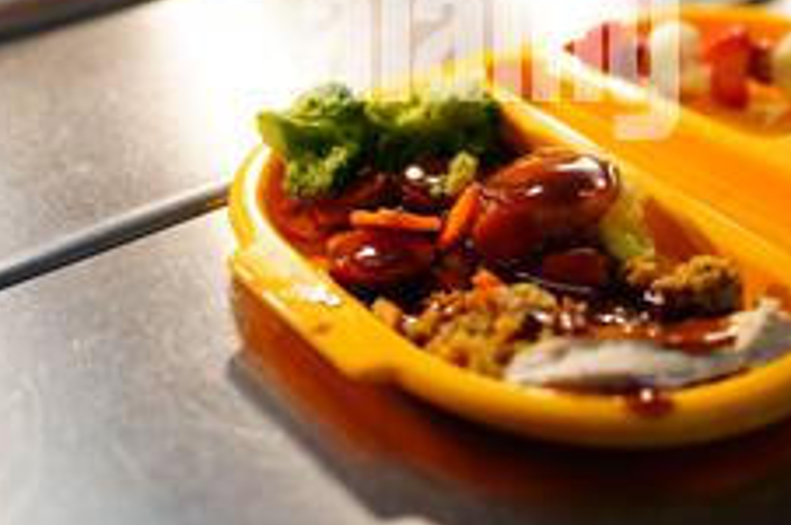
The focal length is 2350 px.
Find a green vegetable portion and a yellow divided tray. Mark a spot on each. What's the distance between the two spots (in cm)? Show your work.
Green vegetable portion: at (379, 134), depth ≈ 90.0 cm
Yellow divided tray: at (743, 218), depth ≈ 89.9 cm
Difference in the image plane ≈ 14.3 cm
Depth difference = 90.0 - 89.9 = 0.1 cm
Distance = sqrt(difference in the image plane^2 + depth difference^2) = sqrt(14.3^2 + 0.1^2) = 14.3 cm
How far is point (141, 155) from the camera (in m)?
0.981
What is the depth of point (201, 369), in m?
0.834
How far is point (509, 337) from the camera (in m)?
0.808
